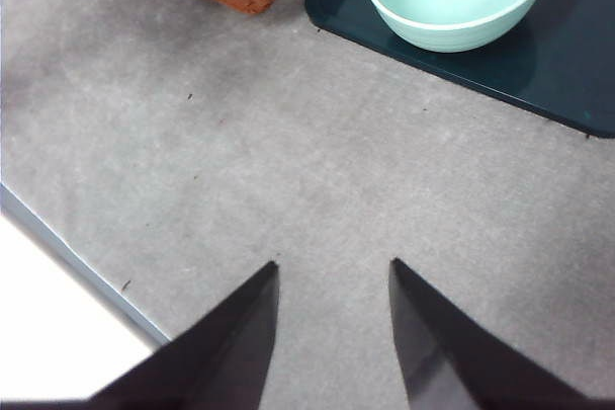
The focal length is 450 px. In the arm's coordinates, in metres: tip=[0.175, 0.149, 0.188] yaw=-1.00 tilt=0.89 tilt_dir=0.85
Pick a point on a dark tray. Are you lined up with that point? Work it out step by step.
Dark tray: pixel (572, 65)
Going straight down, the gripper lands at: (423, 344)
Error right in the picture ≈ 0.113 m
Error up in the picture ≈ 0.169 m
Picture right, in the arm's axes = (cos(yaw), sin(yaw)) = (cos(-1.00), sin(-1.00)) = (0.540, -0.841)
Picture up, in the arm's axes = (-sin(yaw), cos(yaw)) = (0.841, 0.540)
Move = error right × picture right + error up × picture up = 0.113 × (0.540, -0.841) + 0.169 × (0.841, 0.540) = (0.203, -0.004) m
Target = tip + move = (0.175, 0.149) + (0.203, -0.004) = (0.378, 0.145) m
Length of the move = √(0.203² + (-0.004)²) = 0.203 m
Lined up (within 0.02 m)? 0.203 ≥ 0.02, so no
